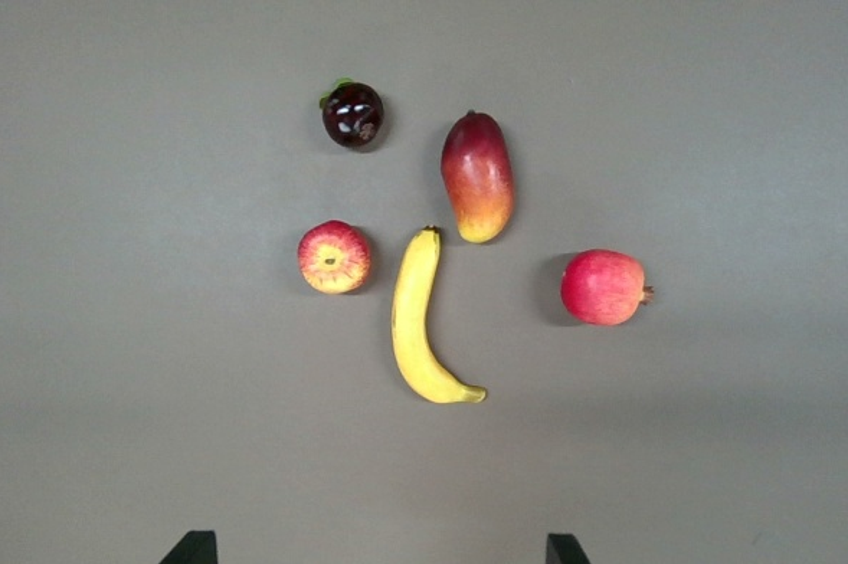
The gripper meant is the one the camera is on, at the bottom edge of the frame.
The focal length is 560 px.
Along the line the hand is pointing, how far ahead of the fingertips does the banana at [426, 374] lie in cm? 42.3
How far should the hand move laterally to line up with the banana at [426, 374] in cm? right by 2.1
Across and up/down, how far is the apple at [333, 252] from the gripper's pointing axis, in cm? left by 7.1, then up by 12.5
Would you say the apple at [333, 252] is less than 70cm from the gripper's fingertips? yes
